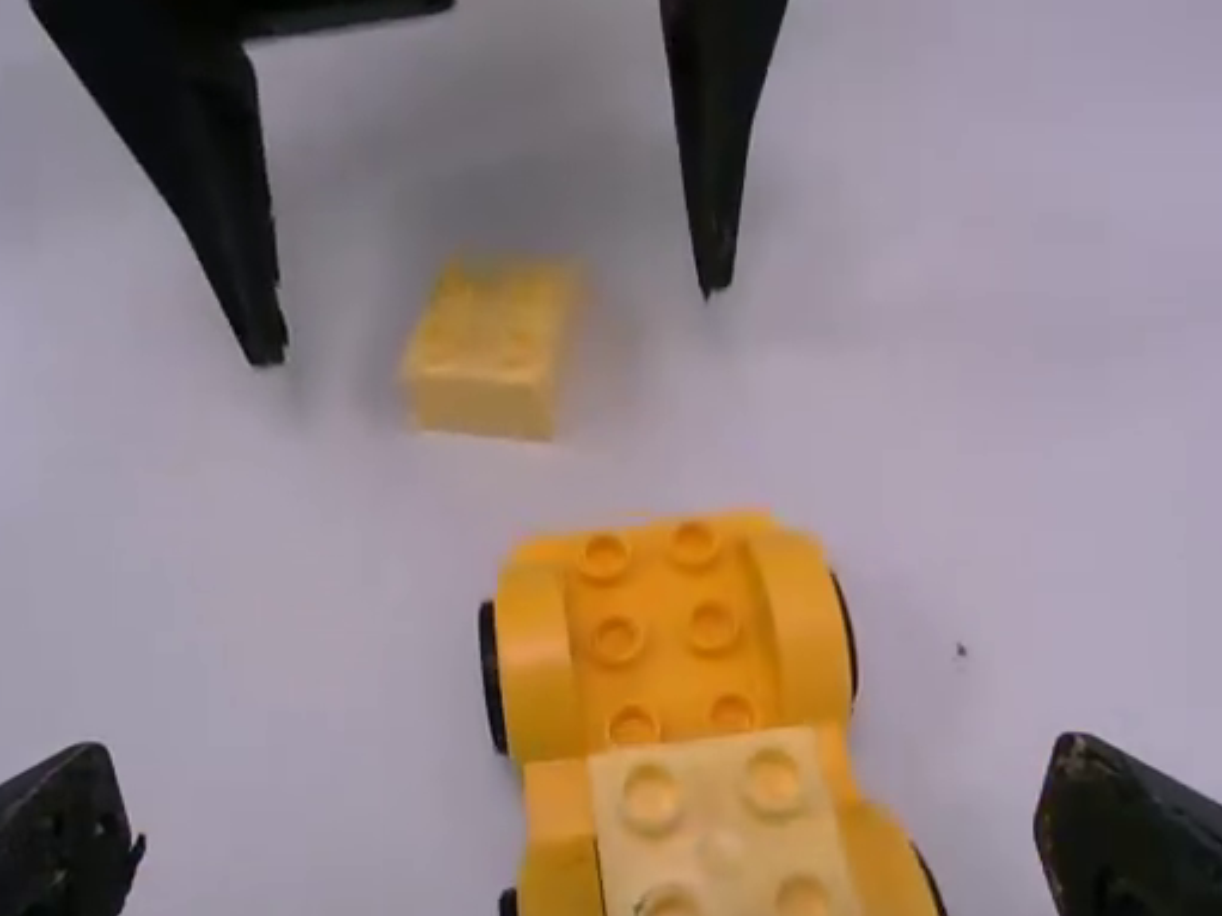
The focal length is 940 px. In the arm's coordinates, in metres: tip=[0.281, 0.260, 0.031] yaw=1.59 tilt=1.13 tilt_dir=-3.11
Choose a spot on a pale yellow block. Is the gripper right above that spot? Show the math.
Pale yellow block: at (740, 907)
Going straight down, the gripper lands at: (590, 871)
Offset right in the image: about 0.018 m
Offset up in the image: about -0.005 m
Image right, in the arm's axes = (cos(yaw), sin(yaw)) = (cos(1.59), sin(1.59)) = (-0.019, 1.000)
Image up, in the arm's axes = (-sin(yaw), cos(yaw)) = (-1.000, -0.019)
Move = offset right * image right + offset up * image up = 0.018 * (-0.019, 1.000) + (-0.005) * (-1.000, -0.019) = (0.005, 0.018) m
New position = tip + move = (0.281, 0.260) + (0.005, 0.018) = (0.286, 0.278) m
Length of the move = sqrt(0.005^2 + 0.018^2) = 0.019 m
Lined up (within 0.02 m)? 0.019 < 0.02, so yes
